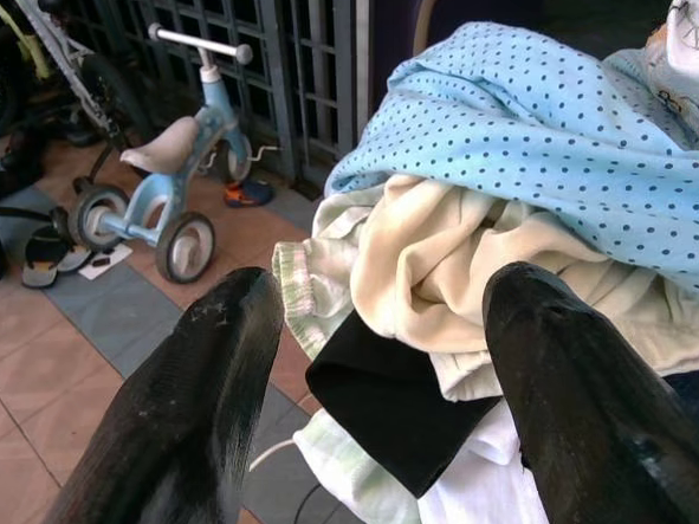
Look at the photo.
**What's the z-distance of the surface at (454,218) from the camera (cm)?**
about 22.5 cm

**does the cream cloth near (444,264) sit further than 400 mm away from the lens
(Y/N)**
N

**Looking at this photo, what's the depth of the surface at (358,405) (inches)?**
about 9.3 in

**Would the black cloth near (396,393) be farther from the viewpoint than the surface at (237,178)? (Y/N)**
N

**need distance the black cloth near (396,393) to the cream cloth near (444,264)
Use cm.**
about 6.8 cm

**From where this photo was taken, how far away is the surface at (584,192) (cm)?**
about 18.3 cm

